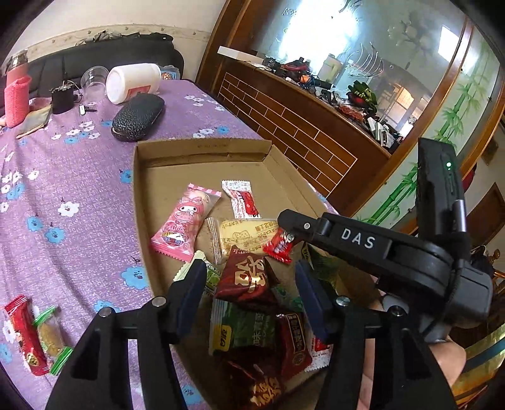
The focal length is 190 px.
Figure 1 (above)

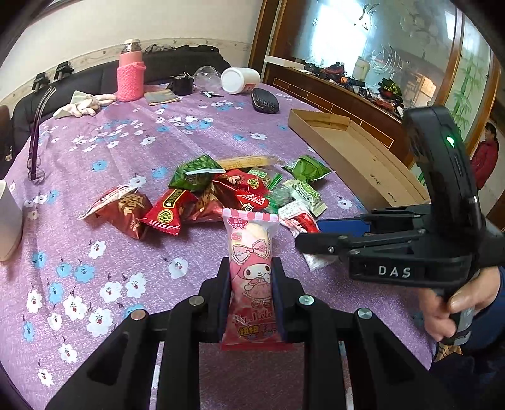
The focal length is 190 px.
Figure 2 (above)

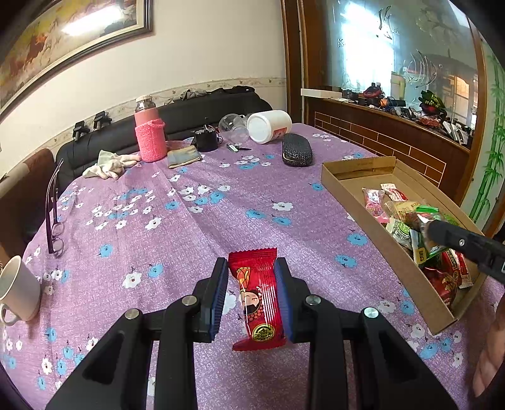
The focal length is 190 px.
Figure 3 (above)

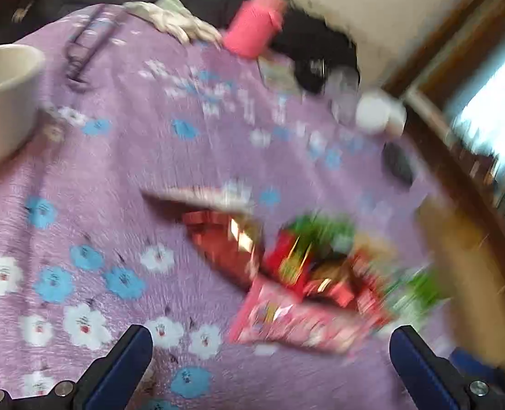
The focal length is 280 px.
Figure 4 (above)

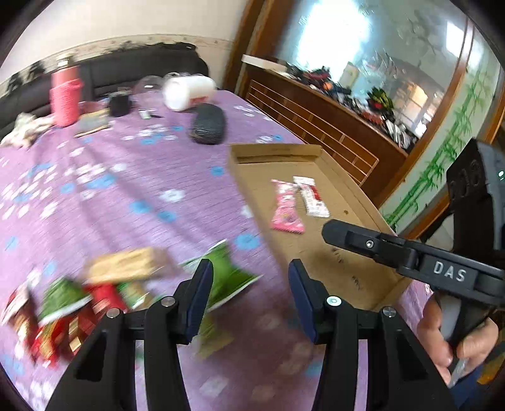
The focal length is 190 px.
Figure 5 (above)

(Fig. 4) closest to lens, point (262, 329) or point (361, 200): point (262, 329)
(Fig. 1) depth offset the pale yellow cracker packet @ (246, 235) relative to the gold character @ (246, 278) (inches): 2.4
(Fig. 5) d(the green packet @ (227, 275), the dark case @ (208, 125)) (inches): 10.8
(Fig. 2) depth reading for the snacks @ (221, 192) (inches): 7.0
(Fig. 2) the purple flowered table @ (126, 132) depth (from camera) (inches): 10.6
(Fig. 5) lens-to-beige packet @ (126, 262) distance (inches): 5.8
